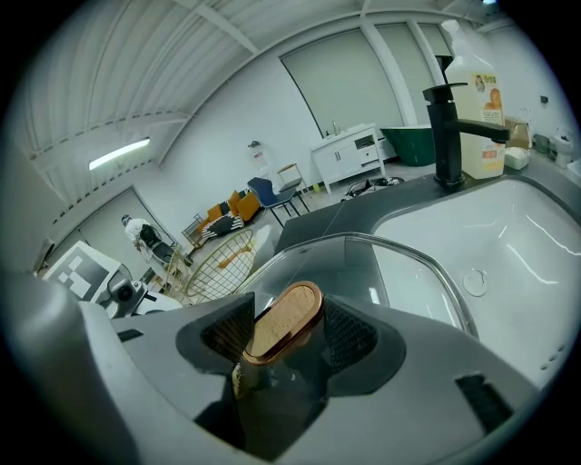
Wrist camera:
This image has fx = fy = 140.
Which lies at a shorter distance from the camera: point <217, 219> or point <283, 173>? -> point <283, 173>
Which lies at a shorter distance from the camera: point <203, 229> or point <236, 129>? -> point <236, 129>
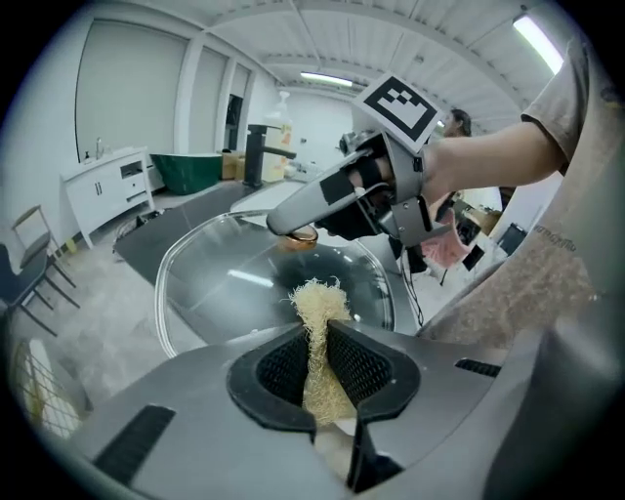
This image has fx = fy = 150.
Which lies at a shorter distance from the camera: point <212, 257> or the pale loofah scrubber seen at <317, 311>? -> the pale loofah scrubber seen at <317, 311>
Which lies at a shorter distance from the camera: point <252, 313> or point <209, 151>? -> point <252, 313>
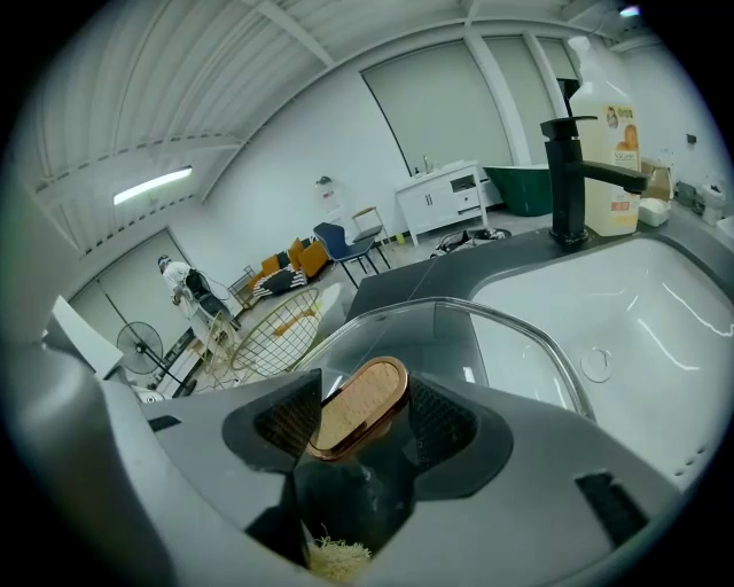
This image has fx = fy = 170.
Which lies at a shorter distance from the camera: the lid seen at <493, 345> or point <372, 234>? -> the lid seen at <493, 345>
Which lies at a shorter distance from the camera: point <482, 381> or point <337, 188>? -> point <482, 381>
